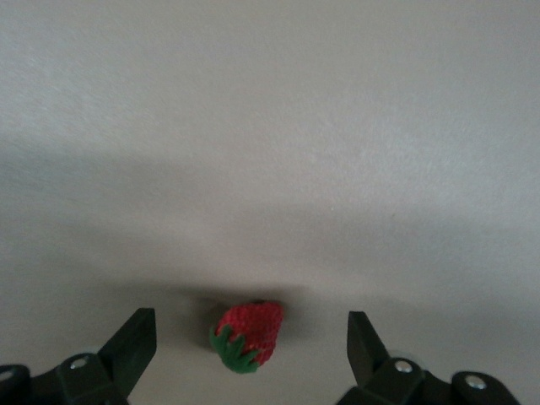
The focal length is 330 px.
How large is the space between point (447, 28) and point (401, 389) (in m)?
0.181

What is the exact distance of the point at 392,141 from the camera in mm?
179

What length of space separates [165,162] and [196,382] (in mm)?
120

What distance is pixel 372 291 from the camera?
187 millimetres

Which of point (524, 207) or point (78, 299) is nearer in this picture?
point (78, 299)

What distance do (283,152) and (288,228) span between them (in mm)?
41

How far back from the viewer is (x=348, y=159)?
177 mm

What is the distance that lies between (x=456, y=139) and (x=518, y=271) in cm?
9.2

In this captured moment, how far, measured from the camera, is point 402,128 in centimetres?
17.9

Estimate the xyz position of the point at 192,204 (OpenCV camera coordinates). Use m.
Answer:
(-0.041, -0.001, 0.169)

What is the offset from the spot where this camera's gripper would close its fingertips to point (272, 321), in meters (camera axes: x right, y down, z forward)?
(0.010, -0.004, 0.001)

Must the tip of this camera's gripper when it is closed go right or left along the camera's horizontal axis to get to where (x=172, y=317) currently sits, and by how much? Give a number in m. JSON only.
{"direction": "left", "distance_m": 0.043}

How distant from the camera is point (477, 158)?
18.7cm

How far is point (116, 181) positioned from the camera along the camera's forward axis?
0.162m

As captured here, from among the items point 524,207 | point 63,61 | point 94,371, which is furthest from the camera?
point 524,207

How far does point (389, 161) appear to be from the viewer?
0.180 m

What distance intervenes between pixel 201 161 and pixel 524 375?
0.787 feet

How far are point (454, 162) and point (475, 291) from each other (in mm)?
80

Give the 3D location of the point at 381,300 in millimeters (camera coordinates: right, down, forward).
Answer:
(63, 55, 188)

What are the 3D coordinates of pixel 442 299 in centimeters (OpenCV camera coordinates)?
(10.1, 5.6, 19.4)

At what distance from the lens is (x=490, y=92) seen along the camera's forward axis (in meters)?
0.184

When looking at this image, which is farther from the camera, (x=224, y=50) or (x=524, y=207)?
(x=524, y=207)

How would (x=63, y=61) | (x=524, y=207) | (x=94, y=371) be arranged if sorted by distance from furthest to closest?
(x=524, y=207), (x=63, y=61), (x=94, y=371)

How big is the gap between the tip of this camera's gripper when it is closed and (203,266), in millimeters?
41

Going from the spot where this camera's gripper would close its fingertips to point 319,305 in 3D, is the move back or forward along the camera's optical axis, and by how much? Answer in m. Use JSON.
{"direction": "forward", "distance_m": 0.019}

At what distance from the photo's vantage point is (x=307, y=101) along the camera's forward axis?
6.73 inches
